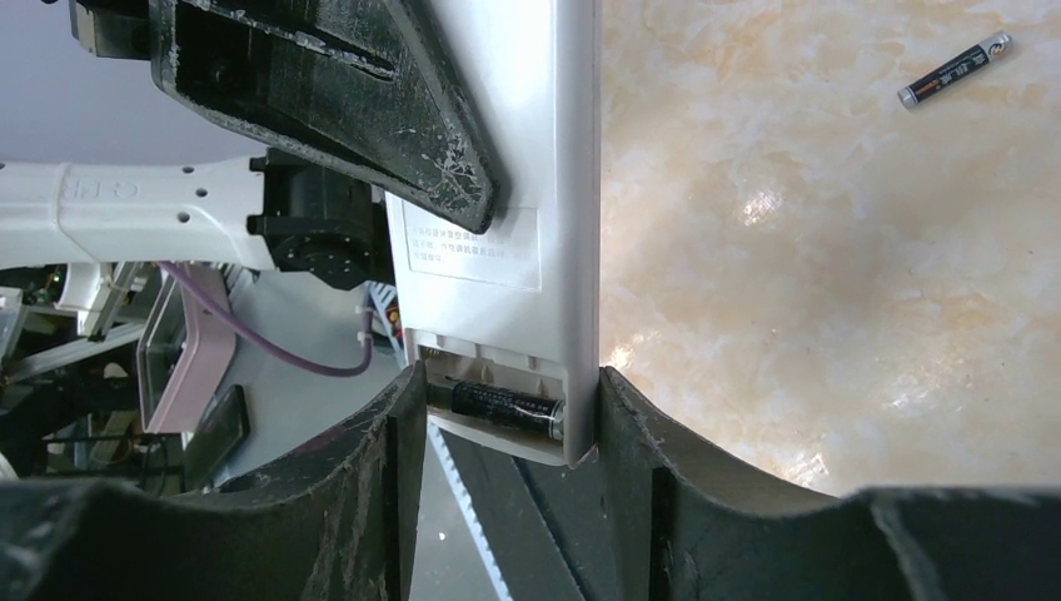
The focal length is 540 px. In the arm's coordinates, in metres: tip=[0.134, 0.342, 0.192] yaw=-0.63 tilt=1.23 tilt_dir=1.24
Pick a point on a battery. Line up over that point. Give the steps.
Battery: pixel (974, 59)
Spot straight below the gripper: (516, 378)
Gap right in the image ~ 0.121 m
Gap up in the image ~ 0.149 m
Image right, in the arm's axes = (cos(yaw), sin(yaw)) = (cos(-0.63), sin(-0.63)) = (0.808, -0.589)
Image up, in the arm's axes = (-sin(yaw), cos(yaw)) = (0.589, 0.808)
Move = gap right * image right + gap up * image up = 0.121 * (0.808, -0.589) + 0.149 * (0.589, 0.808) = (0.186, 0.049) m
Goal = tip + move = (0.134, 0.342) + (0.186, 0.049) = (0.320, 0.391) m
Distance to move = sqrt(0.186**2 + 0.049**2) = 0.192 m
Lined up to begin with (within 0.02 m)? 0.192 >= 0.02, so no
